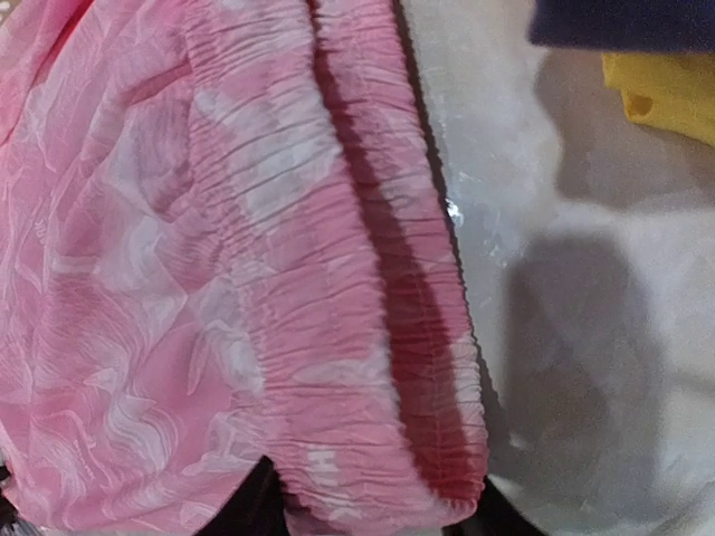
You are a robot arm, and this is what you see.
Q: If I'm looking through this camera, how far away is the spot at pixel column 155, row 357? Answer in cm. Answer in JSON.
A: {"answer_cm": 13.3}
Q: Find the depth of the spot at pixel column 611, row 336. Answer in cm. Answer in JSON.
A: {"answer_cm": 8.4}
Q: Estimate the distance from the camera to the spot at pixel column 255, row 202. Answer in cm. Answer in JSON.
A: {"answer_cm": 9.5}
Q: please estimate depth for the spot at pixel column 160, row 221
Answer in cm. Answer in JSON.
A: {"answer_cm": 13.0}
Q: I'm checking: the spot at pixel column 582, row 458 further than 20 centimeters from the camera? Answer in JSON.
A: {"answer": false}
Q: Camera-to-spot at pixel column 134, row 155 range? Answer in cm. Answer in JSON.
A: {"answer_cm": 13.4}
